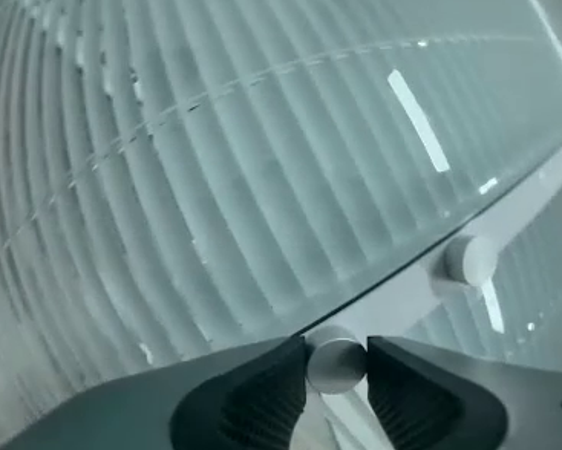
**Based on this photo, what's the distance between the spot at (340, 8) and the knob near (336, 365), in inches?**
10.2 in.

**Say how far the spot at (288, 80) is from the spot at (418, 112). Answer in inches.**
4.2 in.

